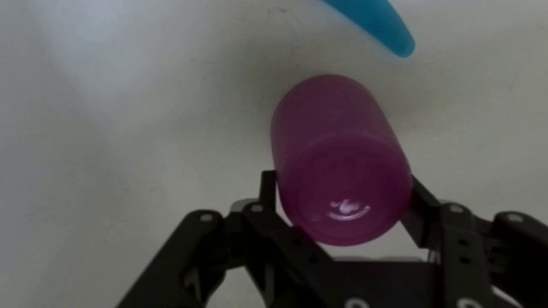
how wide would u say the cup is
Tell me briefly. 5.8cm, roughly.
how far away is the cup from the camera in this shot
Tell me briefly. Looks like 15.7cm.
